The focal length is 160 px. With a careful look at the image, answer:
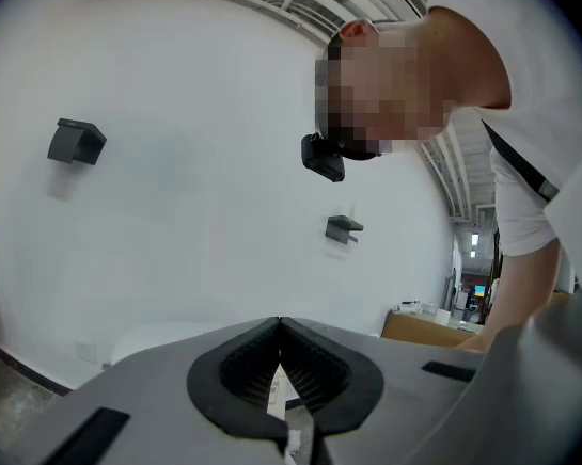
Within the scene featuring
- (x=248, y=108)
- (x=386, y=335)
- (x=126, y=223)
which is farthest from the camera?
(x=386, y=335)

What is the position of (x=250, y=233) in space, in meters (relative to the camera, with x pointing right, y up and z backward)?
(-0.160, -0.001, -0.619)

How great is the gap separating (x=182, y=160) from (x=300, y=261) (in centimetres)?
65.1

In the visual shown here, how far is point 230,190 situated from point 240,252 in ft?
0.800

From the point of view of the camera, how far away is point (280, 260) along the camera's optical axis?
687 mm

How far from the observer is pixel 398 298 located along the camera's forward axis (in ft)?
4.585

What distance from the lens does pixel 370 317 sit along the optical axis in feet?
3.596

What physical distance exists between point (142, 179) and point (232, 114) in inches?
17.90

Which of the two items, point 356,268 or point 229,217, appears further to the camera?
point 356,268

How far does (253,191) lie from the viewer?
632mm

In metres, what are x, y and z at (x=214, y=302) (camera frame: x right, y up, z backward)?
(-0.285, -0.263, -0.529)

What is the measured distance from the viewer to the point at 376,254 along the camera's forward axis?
1.117 metres

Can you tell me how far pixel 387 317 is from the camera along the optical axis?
4.164ft

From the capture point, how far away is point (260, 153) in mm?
652

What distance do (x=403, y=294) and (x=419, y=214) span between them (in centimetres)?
100.9

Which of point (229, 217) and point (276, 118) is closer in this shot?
point (229, 217)

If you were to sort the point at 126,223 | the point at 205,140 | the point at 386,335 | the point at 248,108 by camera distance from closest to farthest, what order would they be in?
the point at 126,223 → the point at 205,140 → the point at 248,108 → the point at 386,335

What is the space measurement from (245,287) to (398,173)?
67.51 inches

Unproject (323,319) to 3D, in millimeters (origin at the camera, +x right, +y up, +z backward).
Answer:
(185, -481, -821)

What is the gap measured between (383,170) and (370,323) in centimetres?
125.6

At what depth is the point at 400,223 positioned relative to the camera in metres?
1.397

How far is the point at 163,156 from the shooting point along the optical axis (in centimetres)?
44.9
